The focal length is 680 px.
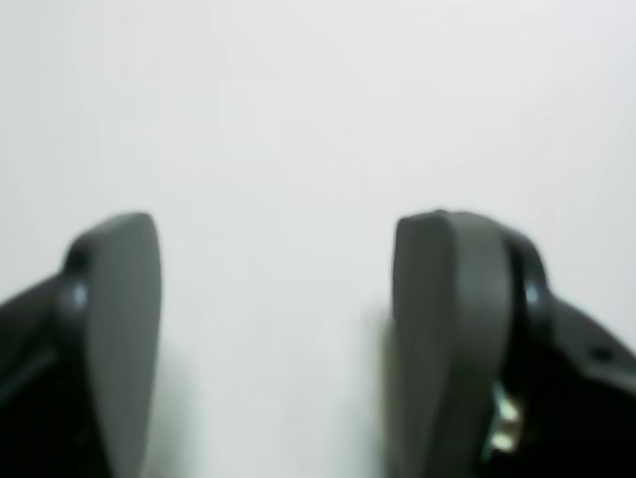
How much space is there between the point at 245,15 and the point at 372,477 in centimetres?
11.0

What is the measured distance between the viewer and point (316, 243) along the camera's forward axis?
0.155m

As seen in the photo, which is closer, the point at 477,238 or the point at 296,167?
the point at 477,238

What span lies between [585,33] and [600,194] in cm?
3.2

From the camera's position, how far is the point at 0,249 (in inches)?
6.97

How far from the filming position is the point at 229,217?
161 millimetres

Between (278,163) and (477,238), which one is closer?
(477,238)

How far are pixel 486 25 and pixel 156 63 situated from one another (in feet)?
0.249

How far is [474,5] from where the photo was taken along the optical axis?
0.146 m

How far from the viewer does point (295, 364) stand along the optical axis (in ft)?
0.515

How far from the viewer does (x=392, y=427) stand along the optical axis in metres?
0.151

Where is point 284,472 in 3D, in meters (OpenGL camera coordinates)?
(-0.008, -0.056, -0.158)

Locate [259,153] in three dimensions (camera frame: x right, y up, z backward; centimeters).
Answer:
(-1.4, 1.9, -15.9)

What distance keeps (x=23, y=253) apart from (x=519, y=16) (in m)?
0.131

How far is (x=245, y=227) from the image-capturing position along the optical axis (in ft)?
0.524

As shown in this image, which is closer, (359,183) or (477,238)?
(477,238)

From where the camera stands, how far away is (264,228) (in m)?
0.159

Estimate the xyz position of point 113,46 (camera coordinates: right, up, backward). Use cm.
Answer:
(-5.0, 4.6, -16.8)

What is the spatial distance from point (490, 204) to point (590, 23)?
0.040m

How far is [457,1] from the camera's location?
14.7 centimetres

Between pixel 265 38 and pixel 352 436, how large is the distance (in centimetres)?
9.3
